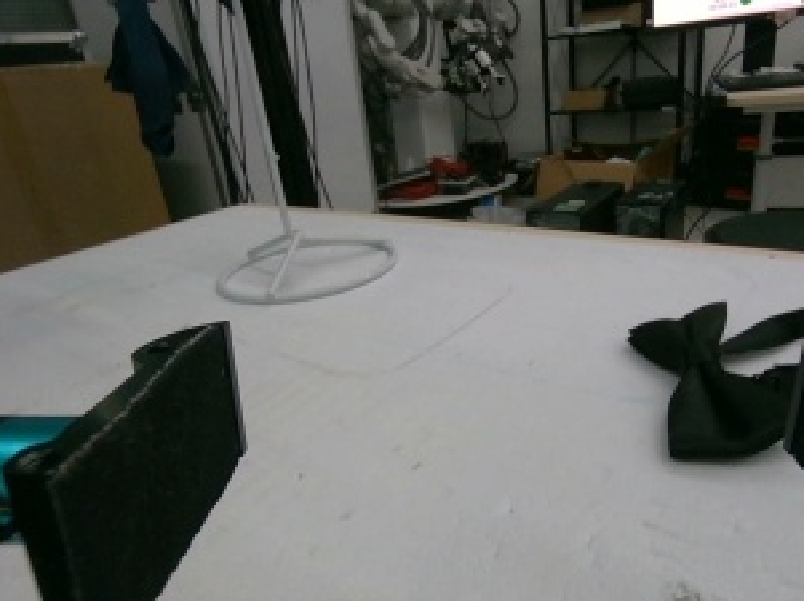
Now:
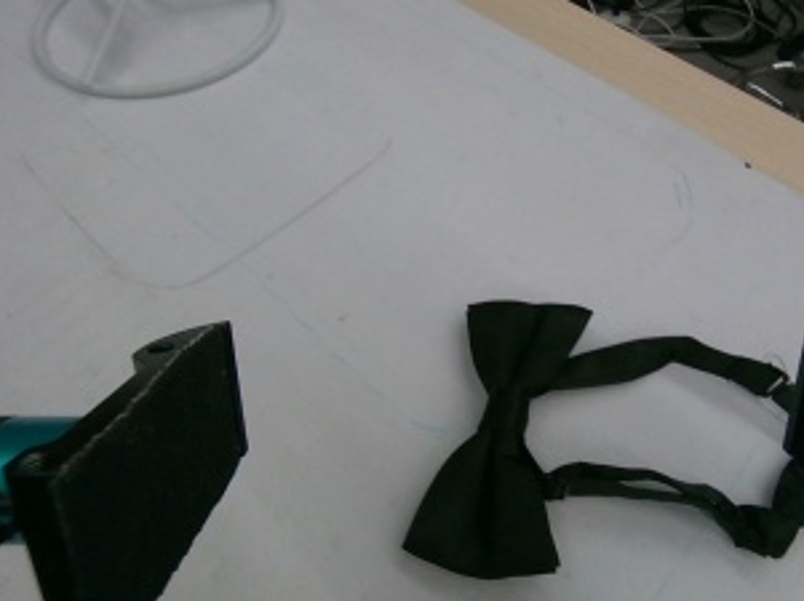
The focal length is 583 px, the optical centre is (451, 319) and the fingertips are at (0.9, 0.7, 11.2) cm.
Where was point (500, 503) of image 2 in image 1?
[735, 397]
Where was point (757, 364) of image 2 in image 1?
out of view
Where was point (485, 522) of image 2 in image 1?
[731, 412]
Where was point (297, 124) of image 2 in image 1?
[436, 291]
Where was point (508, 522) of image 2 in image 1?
[751, 404]
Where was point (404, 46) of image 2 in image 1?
[493, 252]
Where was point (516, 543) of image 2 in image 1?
[767, 413]
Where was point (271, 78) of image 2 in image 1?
[404, 278]
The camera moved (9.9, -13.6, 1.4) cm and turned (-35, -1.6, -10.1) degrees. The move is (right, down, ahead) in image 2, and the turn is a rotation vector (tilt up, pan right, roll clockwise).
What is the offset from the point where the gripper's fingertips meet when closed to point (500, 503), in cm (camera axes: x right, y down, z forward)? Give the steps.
In image 1: (735, 397)
Lens distortion: small
Without the rotation = (735, 397) rotated by (35, 1.6, 10.1) degrees = (795, 78)
Shift in y = 78 - 503 = -425 px
Pixels from centre = 78 - 319 = -241 px
Depth = (focal length * move down - pixels from centre * move ahead) / shift = (583 * (-13.6) - (-241) * 1.4) / (-425) = (-7928.8 - (-337.4)) / (-425) = -7591.4 / (-425) = 17.9 cm
Right of the camera = (x - centre x) * depth / focal length = (500 - 451) * 17.9 / 583 = 1.5 cm
Down from the camera = (y - centre y) * depth / focal length = (503 - 319) * 17.9 / 583 = 5.6 cm
Offset = (right, down, depth) - fingertips = (1.5, 5.6, 17.9) - (0.9, 0.7, 11.2) = (0.6, 4.9, 6.7) cm
Would closing now pinch that exact spot? no
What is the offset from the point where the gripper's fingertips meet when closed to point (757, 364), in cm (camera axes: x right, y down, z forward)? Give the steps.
In image 1: out of view, so can't triangulate
Depth ~ 20.4 cm
Right of the camera = (x - centre x) * depth / focal length = (757 - 451) * 20.4 / 583 = 10.7 cm
Down from the camera = (y - centre y) * depth / focal length = (364 - 319) * 20.4 / 583 = 1.6 cm
Offset = (right, down, depth) - fingertips = (10.7, 1.6, 20.4) - (0.9, 0.7, 11.2) = (9.8, 0.9, 9.2) cm
Would closing now pinch that exact spot? no
